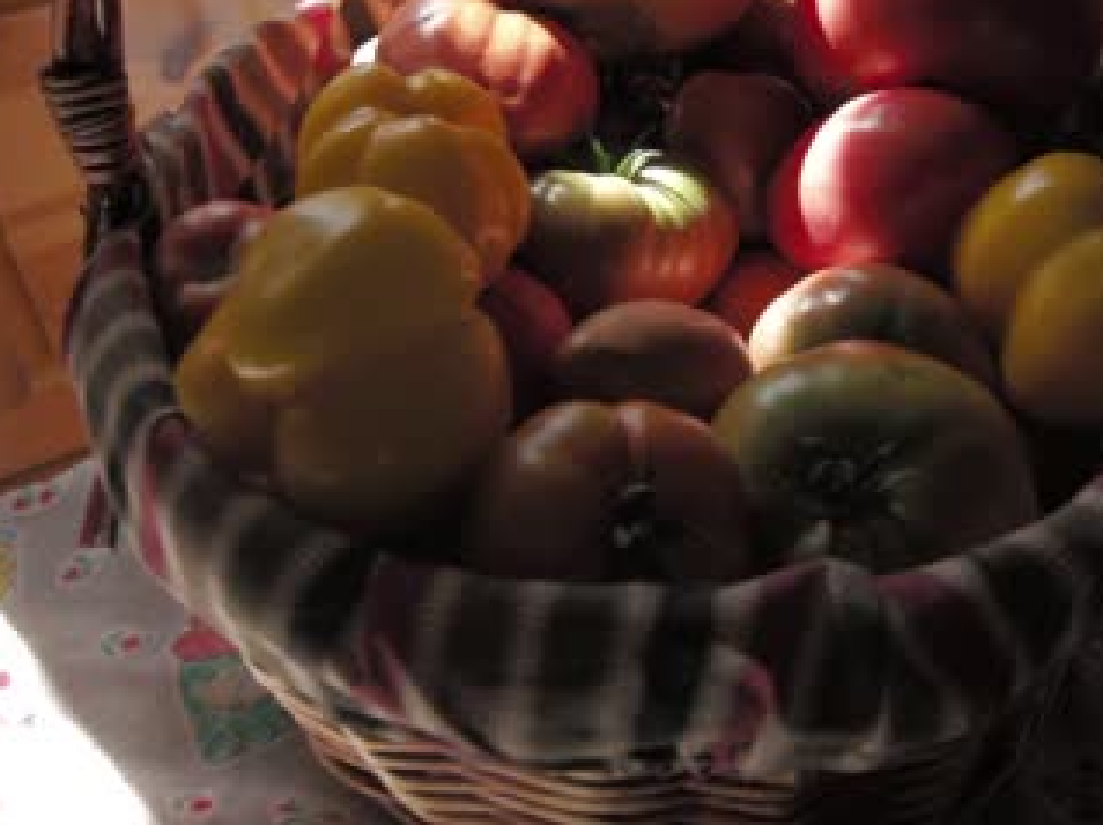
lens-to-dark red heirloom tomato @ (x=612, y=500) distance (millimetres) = 438
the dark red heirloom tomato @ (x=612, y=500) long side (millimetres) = 73
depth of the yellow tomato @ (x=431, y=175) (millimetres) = 506
